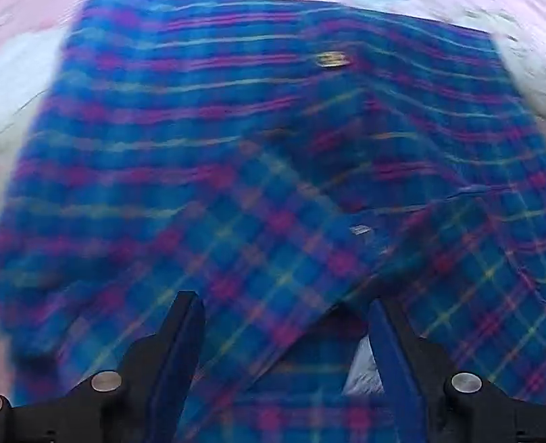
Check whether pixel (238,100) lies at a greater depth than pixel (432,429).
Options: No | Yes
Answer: Yes
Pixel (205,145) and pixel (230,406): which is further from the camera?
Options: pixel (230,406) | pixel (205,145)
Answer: pixel (205,145)
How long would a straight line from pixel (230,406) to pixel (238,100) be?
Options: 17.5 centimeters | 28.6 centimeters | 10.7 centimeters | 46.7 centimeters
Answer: 17.5 centimeters
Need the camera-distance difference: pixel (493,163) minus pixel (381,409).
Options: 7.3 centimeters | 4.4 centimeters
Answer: 7.3 centimeters
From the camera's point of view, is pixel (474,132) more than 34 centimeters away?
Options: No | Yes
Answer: No
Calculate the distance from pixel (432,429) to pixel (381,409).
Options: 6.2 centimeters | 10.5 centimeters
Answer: 10.5 centimeters
